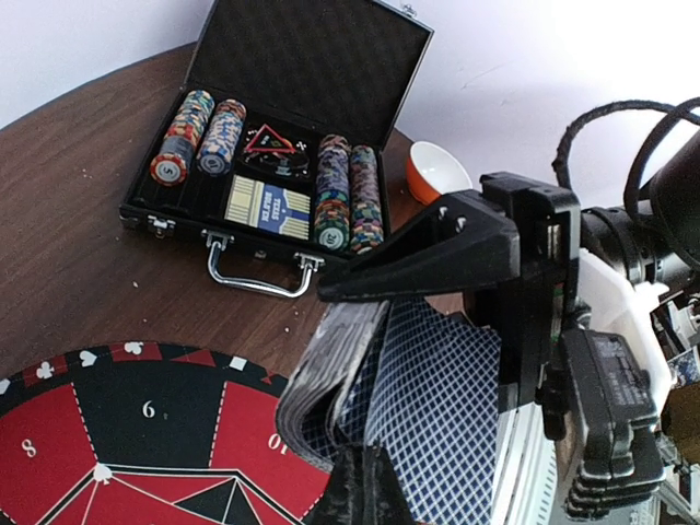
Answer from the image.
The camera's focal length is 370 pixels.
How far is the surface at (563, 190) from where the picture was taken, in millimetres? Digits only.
122

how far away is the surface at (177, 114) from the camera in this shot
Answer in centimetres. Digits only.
36.2

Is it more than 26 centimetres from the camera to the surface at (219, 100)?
Yes

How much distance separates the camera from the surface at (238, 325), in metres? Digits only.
0.327

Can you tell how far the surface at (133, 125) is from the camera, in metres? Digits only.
0.368

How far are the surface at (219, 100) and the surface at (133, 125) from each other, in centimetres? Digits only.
11.3

